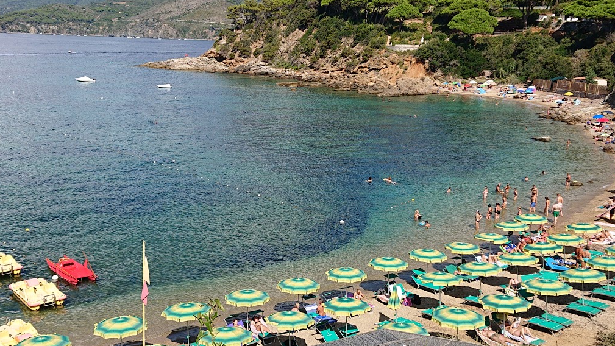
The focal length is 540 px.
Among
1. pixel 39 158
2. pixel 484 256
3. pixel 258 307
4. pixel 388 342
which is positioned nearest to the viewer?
pixel 388 342

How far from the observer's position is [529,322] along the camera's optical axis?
1952cm

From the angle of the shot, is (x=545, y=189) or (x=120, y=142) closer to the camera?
(x=545, y=189)

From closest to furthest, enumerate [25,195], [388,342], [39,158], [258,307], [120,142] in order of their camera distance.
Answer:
[388,342], [258,307], [25,195], [39,158], [120,142]

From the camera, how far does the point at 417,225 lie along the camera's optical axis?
30.9 meters

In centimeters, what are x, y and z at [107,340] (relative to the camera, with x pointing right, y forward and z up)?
(-701, 1857, -589)

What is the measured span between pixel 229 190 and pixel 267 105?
131ft

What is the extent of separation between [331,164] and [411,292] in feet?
75.0

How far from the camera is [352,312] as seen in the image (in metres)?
18.7

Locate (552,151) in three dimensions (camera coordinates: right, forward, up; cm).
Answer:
(2196, 5022, 190)

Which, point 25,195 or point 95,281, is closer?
point 95,281

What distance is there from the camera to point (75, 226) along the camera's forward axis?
28.4 metres

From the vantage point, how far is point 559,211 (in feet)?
105

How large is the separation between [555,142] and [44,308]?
48.4 meters

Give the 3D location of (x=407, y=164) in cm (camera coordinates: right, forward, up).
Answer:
(816, 4524, 69)

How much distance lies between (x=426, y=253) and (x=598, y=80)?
6377 cm

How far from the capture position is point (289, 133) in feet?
186

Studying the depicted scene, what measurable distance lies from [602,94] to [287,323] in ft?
225

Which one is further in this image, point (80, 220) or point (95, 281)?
point (80, 220)

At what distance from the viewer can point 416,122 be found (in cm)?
6435

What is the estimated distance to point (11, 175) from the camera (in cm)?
3680

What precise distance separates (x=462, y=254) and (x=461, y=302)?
5.18 m

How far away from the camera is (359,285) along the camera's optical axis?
23.6m
